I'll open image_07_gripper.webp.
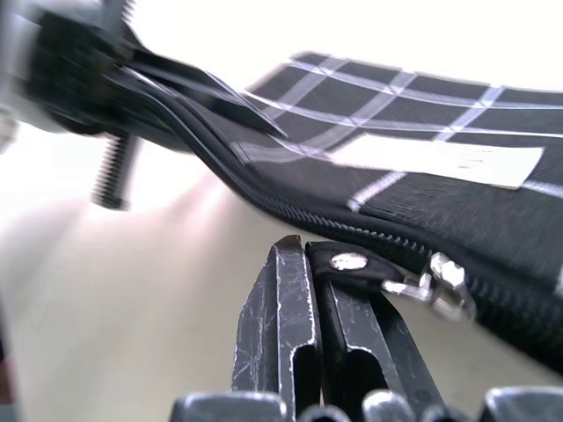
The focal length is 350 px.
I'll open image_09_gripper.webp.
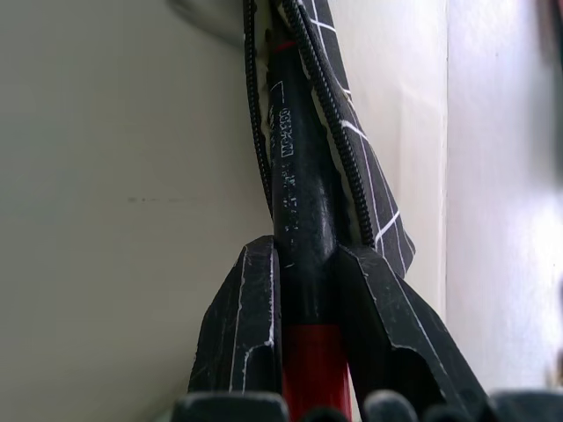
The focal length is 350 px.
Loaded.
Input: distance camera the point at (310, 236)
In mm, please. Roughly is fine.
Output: about 92mm
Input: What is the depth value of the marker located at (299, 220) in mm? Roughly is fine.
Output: about 95mm
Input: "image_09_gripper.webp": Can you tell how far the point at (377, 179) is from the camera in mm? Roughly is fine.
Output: about 111mm
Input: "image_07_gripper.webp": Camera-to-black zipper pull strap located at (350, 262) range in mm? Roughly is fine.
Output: about 73mm
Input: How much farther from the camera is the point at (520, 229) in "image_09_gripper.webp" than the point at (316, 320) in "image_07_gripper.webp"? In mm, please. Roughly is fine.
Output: 291mm
